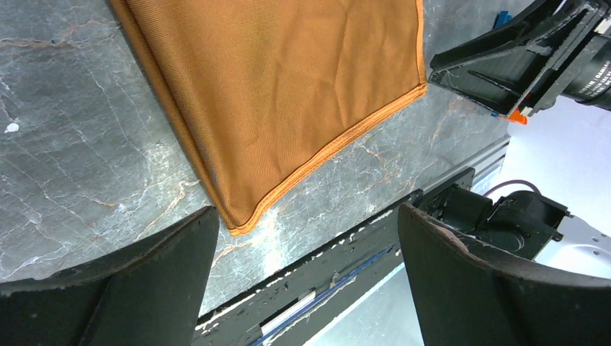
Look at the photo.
The point at (6, 149) sits 0.128 m from the camera.
Between the point at (328, 235) and the point at (241, 286), the one lying at greater depth is the point at (328, 235).
The point at (218, 89) sits 0.181 m from the camera.
Between the point at (507, 55) and the point at (24, 158), the greater distance from the camera belongs to the point at (507, 55).
The point at (469, 73) lies at roughly 0.289 m from the camera.
